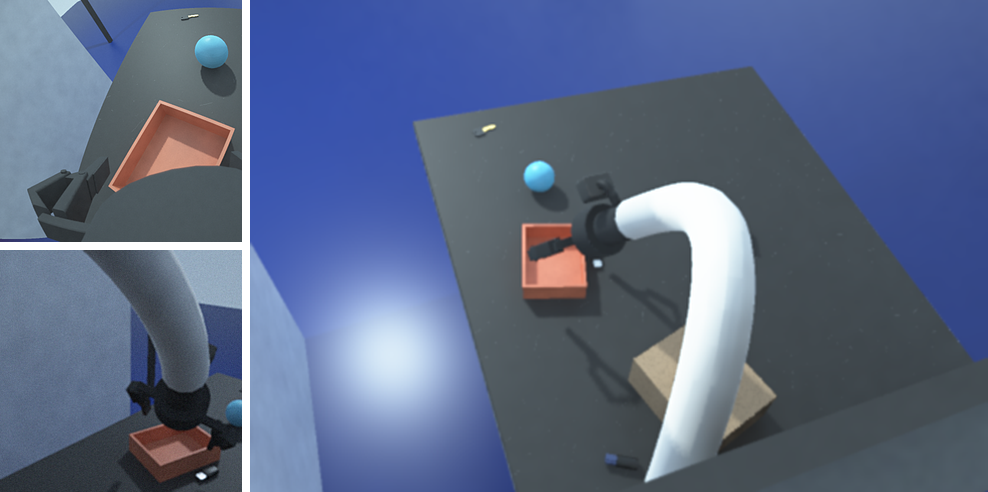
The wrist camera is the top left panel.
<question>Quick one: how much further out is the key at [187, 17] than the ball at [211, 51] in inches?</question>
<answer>Relative to the camera, the key at [187, 17] is deeper than the ball at [211, 51] by 4.6 inches.</answer>
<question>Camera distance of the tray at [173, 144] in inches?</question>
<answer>The z-distance from the camera to the tray at [173, 144] is 7.5 inches.</answer>
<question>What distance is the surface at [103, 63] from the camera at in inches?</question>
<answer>In this image, the depth of the surface at [103, 63] is roughly 60.2 inches.</answer>
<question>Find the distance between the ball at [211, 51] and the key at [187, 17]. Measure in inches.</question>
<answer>The distance of the ball at [211, 51] from the key at [187, 17] is about 7.6 inches.</answer>
